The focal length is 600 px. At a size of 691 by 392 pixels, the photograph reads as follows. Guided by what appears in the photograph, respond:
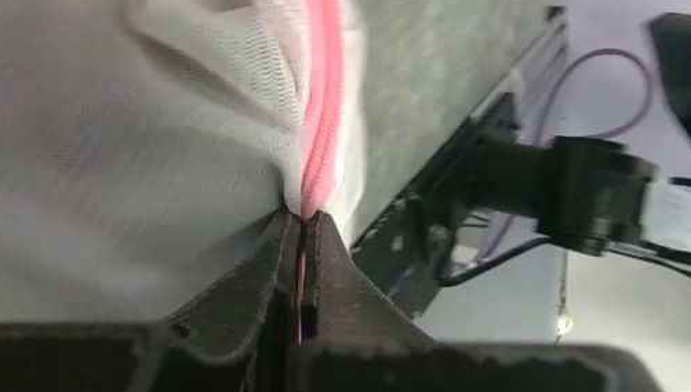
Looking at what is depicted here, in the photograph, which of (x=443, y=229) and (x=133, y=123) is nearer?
(x=133, y=123)

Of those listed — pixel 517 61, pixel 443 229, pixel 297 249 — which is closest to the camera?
pixel 297 249

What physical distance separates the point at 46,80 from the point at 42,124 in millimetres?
11

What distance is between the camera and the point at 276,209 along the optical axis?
0.141 meters

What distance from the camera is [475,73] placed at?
52.3 centimetres

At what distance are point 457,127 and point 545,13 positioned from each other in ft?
0.798

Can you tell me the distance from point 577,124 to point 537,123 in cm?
12.1

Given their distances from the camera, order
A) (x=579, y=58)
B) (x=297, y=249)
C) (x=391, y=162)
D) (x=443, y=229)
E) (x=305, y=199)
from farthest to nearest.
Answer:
(x=579, y=58) > (x=443, y=229) > (x=391, y=162) > (x=305, y=199) > (x=297, y=249)

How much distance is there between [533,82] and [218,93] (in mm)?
579

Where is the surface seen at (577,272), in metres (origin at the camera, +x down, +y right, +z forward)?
(0.133, 0.408, 1.069)

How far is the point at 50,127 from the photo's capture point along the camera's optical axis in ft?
0.460

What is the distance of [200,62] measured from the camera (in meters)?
0.133

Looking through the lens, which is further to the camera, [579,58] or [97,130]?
[579,58]

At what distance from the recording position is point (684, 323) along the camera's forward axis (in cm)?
101.2

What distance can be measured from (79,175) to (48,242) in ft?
0.059

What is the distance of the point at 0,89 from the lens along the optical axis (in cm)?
14.4

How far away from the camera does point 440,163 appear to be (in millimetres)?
490

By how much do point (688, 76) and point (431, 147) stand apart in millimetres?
207

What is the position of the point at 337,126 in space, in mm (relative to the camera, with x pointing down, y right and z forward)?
(-15, -2, 130)

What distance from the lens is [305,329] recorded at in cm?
8.0

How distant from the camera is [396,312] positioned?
0.085 meters

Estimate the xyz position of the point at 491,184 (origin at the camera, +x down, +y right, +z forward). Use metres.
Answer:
(-0.011, 0.123, 0.508)
